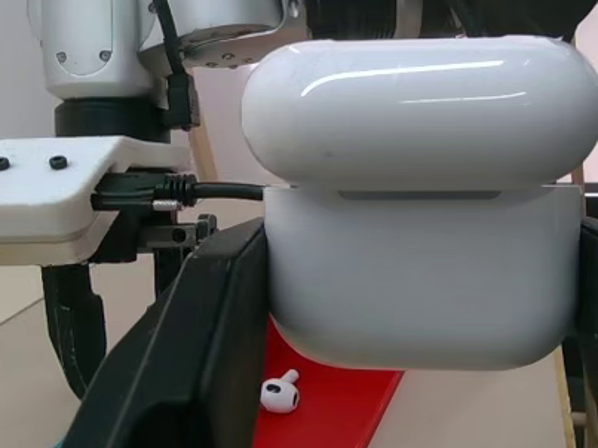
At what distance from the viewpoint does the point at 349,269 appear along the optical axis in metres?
0.088

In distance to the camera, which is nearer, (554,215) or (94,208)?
(554,215)

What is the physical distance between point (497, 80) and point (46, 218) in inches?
5.94

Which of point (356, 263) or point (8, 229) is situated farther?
point (8, 229)

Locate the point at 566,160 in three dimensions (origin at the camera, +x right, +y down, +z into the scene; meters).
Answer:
(0.035, -0.008, 0.074)

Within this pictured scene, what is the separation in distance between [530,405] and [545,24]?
16.2cm

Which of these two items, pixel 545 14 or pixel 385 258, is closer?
pixel 385 258

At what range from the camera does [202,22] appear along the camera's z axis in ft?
0.768

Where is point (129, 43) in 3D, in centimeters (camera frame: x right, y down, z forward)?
(-6.8, -7.4, 24.4)

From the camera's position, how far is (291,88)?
7.7cm

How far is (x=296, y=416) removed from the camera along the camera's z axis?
25.8cm

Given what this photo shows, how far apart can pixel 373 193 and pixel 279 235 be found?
1.6 cm

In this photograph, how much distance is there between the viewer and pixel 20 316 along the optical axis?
43.2 cm

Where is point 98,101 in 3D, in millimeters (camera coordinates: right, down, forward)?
(-81, -50, 246)

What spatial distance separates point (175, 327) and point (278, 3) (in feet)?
0.670

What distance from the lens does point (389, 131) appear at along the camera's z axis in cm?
7.5

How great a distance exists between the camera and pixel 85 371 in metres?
0.254

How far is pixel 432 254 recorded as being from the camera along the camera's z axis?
8.6 cm

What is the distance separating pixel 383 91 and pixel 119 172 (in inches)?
5.99

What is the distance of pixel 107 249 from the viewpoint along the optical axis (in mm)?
222

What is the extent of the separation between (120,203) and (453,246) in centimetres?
14.1
